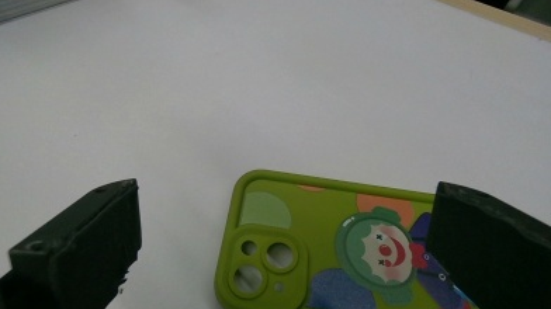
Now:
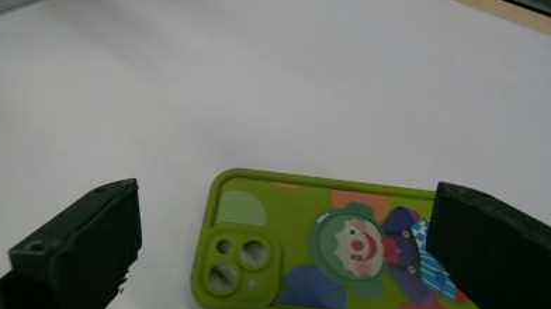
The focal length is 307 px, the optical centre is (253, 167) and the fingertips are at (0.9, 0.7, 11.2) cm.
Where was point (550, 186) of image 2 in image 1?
out of view
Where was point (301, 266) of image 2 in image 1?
[328, 269]
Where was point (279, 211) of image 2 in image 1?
[304, 213]
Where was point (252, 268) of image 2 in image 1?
[278, 271]
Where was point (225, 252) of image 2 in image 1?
[250, 253]
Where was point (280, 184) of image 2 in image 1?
[305, 187]
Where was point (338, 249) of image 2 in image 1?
[365, 253]
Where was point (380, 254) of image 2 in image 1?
[408, 260]
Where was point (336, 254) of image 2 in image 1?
[364, 259]
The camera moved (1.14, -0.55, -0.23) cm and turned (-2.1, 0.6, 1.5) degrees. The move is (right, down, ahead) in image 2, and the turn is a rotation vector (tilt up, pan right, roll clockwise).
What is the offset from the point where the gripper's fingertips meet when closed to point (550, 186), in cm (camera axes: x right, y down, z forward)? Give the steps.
In image 1: out of view, so can't triangulate
Depth: about 18.5 cm
Right of the camera: about 18.1 cm
Down from the camera: about 1.2 cm
From the fingertips = (right, down, depth) - fingertips = (18.1, 1.2, 18.5) - (0.9, 0.7, 11.2) = (17.2, 0.5, 7.3) cm
Between the fingers? no
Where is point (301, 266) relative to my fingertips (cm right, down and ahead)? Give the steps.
In image 1: (328, 269)
Lens distortion: small
Without the rotation = (328, 269) rotated by (2.1, -0.6, -1.5) degrees = (326, 254)
Shift in x = 326 - 301 = 25 px
Pixels from centre = 326 - 253 = 73 px
Depth = (focal length * move right - pixels from centre * move ahead) / shift = (307 * 1.14 - 73 * (-0.23)) / 25 = (349.98 - (-16.79)) / 25 = 366.77 / 25 = 14.7 cm
Right of the camera = (x - centre x) * depth / focal length = (301 - 253) * 14.7 / 307 = 2.3 cm
Down from the camera = (y - centre y) * depth / focal length = (266 - 167) * 14.7 / 307 = 4.7 cm
From the fingertips = (right, down, depth) - fingertips = (2.3, 4.7, 14.7) - (0.9, 0.7, 11.2) = (1.4, 4.0, 3.5) cm
Between the fingers? no
